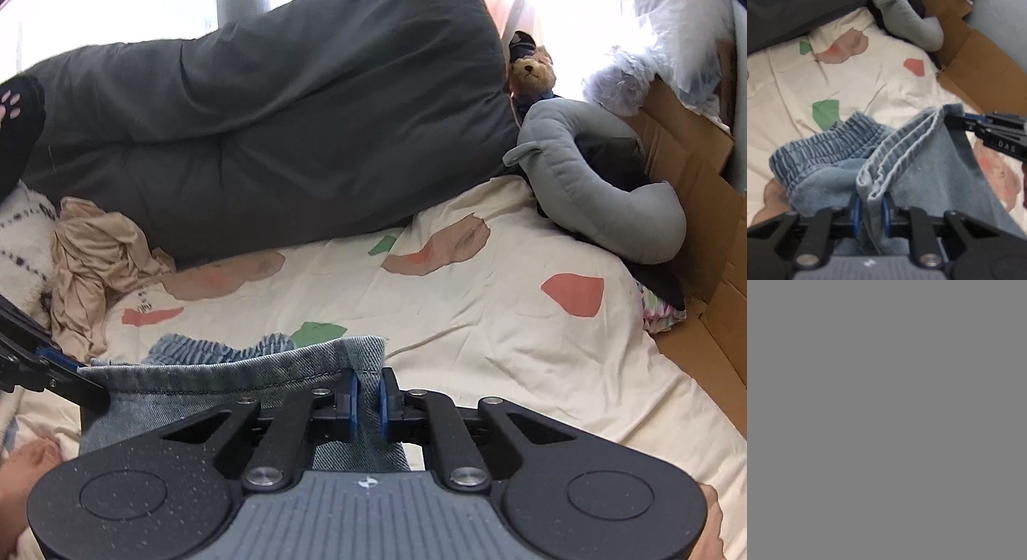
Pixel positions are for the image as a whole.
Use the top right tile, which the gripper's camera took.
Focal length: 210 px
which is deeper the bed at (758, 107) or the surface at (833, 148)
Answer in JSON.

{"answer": "bed at (758, 107)"}

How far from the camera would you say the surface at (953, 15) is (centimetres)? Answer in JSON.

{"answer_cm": 61.8}

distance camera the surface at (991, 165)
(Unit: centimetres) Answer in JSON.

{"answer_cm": 47.9}

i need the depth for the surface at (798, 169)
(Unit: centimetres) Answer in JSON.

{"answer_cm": 18.5}

